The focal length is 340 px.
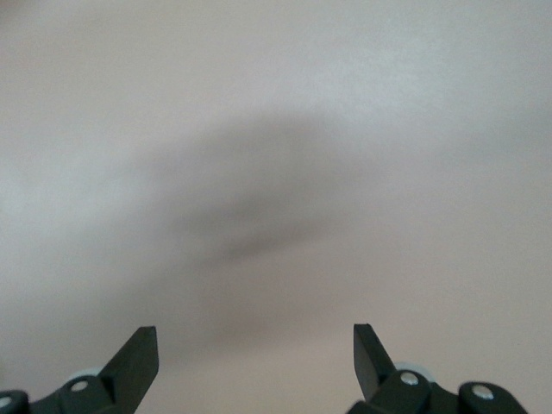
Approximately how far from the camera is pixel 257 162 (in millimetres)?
388

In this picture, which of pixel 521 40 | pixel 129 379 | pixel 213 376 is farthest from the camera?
pixel 213 376

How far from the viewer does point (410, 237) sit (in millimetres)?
393

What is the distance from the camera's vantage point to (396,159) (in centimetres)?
37.2

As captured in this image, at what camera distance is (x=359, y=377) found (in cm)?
14.1

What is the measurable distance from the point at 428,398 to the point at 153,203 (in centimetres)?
37.9

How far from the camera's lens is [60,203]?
0.426 meters

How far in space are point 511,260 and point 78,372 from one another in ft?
2.003

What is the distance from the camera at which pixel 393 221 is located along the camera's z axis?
1.279 ft

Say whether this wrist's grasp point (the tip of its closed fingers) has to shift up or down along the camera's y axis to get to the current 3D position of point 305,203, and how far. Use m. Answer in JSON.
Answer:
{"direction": "up", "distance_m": 0.065}

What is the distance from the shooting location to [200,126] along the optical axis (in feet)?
1.258

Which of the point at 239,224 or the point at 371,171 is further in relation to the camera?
the point at 239,224

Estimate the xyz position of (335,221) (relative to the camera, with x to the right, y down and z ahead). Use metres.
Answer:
(0.068, 0.015, 0.397)

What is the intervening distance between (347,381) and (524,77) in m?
0.419

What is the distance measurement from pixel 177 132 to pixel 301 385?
0.373 m

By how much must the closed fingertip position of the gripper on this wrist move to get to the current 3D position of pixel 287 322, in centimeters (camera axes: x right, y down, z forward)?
(2.3, 9.0, 27.4)

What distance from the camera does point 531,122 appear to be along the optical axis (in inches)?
13.73

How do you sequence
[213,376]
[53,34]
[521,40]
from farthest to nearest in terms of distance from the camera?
[213,376] > [53,34] > [521,40]

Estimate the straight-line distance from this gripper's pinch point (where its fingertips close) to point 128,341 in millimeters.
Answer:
59

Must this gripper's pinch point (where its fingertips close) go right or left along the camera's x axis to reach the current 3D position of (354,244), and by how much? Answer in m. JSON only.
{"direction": "right", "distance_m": 0.103}

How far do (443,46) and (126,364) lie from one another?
0.384 m

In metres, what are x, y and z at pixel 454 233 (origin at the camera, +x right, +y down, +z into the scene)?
(0.206, 0.029, 0.387)

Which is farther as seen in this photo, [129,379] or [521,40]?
[521,40]

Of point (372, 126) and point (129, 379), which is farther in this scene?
point (372, 126)

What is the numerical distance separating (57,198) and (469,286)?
527 millimetres

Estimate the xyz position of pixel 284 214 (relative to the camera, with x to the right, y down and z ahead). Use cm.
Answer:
(0.7, 0.7, 40.1)

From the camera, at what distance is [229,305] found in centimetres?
44.0
